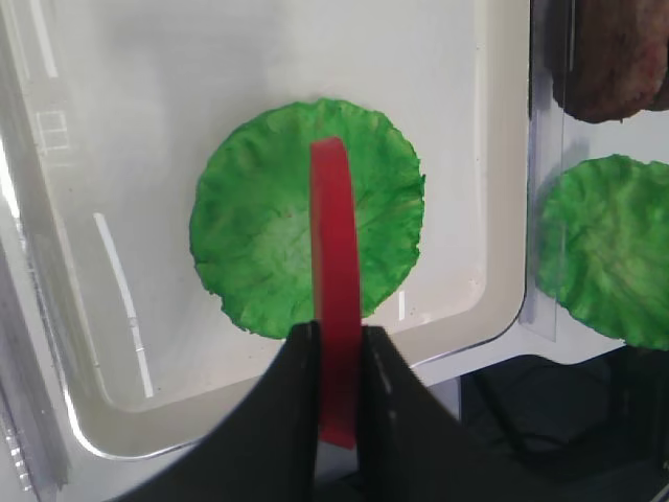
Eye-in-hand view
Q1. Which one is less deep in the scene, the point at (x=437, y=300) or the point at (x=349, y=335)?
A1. The point at (x=349, y=335)

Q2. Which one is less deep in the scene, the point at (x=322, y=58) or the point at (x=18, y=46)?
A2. The point at (x=18, y=46)

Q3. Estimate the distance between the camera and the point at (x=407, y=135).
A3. Around 28.1 cm

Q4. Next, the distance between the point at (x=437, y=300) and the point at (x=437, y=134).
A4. Around 10.5 cm

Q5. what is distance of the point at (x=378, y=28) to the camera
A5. Around 25.9 cm

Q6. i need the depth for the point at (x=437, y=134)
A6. Around 28.9 cm

